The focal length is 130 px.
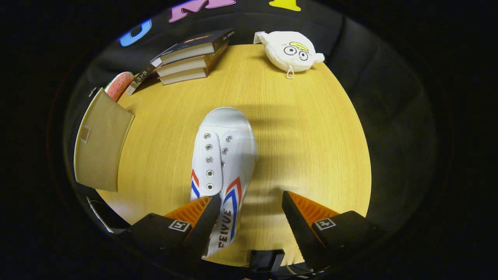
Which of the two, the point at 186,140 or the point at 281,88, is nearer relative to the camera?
the point at 186,140

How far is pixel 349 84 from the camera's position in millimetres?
503

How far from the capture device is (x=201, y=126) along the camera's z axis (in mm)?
177

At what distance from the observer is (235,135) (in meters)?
0.168

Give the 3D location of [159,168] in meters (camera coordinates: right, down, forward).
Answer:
(-0.183, 0.052, 0.200)

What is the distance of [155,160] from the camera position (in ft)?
0.679

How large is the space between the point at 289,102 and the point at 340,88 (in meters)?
0.175

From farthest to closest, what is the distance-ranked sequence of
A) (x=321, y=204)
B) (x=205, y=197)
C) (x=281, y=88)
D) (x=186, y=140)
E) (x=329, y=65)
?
(x=329, y=65), (x=281, y=88), (x=186, y=140), (x=321, y=204), (x=205, y=197)

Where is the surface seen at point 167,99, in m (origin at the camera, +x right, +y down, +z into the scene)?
(-0.235, -0.145, 0.274)

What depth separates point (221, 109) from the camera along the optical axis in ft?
0.616

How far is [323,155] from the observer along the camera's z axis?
7.21 inches

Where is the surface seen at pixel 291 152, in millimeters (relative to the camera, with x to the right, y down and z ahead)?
(60, 14, 190)

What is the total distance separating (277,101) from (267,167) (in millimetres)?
146

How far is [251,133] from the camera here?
6.74 inches

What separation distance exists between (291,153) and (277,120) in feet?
0.231

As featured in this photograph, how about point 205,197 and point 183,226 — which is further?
point 205,197

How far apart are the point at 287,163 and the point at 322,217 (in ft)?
0.375

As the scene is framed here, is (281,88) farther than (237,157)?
Yes

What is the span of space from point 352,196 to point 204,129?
0.892 feet

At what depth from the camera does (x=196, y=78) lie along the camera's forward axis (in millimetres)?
288

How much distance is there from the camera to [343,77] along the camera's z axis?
1.699ft

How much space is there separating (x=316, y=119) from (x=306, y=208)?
0.177m

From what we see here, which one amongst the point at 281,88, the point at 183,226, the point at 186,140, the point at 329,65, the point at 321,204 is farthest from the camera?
the point at 329,65
